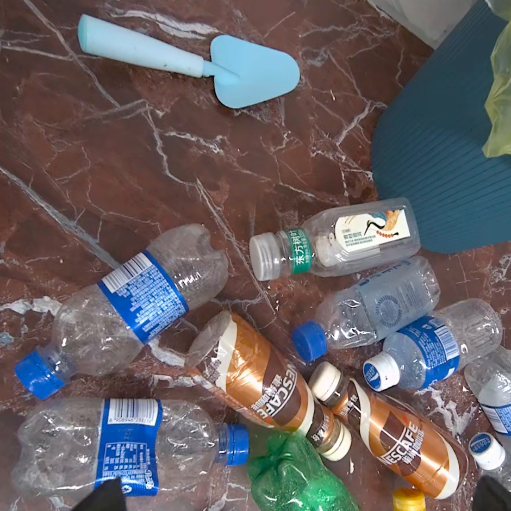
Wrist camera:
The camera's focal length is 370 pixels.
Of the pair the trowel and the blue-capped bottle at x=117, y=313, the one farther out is the trowel.
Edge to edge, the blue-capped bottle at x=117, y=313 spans 5.2 centimetres.
